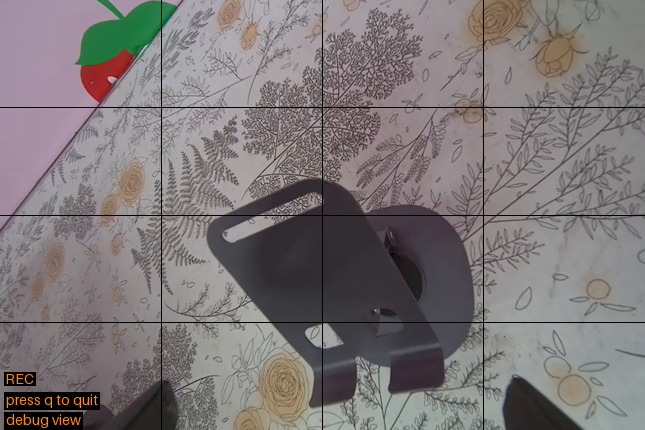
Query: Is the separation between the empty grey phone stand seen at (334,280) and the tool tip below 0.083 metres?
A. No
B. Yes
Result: B. Yes
